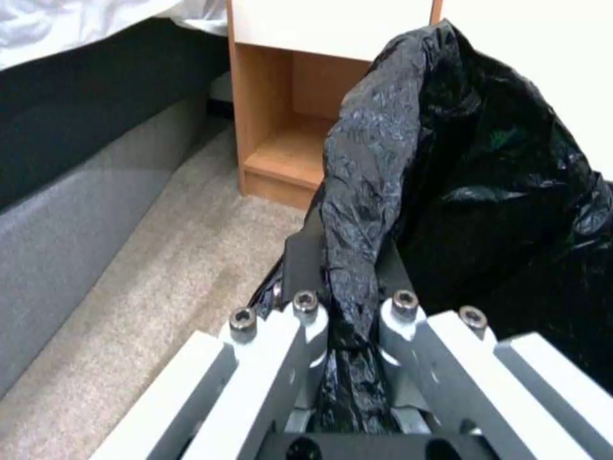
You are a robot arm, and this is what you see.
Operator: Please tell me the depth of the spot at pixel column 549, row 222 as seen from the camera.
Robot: Around 18.5 cm.
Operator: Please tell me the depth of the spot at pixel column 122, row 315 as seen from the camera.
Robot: Around 52.7 cm.
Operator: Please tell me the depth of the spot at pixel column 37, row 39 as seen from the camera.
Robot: Around 36.0 cm.
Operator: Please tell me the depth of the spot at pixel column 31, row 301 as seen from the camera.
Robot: Around 44.6 cm.
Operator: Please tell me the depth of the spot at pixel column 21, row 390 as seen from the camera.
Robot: Around 43.5 cm.
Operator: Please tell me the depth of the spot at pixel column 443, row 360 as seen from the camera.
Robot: Around 7.5 cm.
